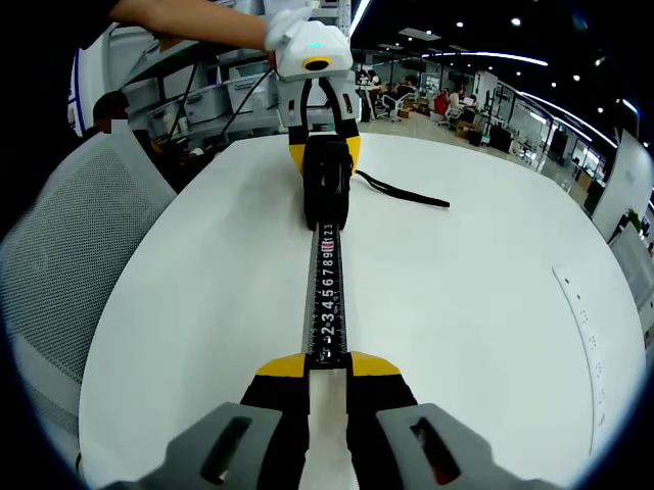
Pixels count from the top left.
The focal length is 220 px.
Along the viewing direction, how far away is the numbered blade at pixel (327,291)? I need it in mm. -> 155
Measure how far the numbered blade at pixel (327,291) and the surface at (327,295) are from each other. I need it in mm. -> 4
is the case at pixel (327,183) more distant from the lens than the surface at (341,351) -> yes
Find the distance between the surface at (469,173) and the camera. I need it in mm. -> 360
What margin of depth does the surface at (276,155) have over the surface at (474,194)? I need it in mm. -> 84
